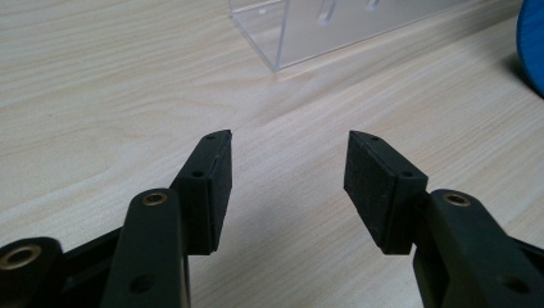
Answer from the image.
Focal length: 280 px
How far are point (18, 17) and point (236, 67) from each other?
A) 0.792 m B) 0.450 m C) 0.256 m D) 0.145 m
D) 0.145 m
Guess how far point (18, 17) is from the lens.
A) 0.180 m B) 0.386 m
A) 0.180 m
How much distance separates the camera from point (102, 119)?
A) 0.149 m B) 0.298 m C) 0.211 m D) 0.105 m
A) 0.149 m
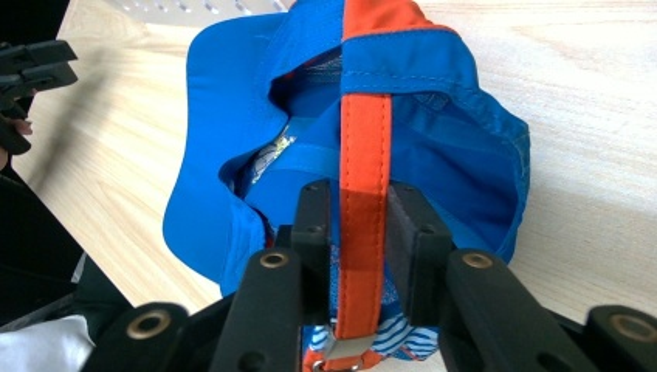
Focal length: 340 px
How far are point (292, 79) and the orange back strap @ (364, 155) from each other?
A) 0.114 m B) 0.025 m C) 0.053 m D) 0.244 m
A) 0.114 m
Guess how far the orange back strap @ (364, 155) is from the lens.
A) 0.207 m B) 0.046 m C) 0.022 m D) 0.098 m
D) 0.098 m
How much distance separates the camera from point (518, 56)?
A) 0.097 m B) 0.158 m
B) 0.158 m
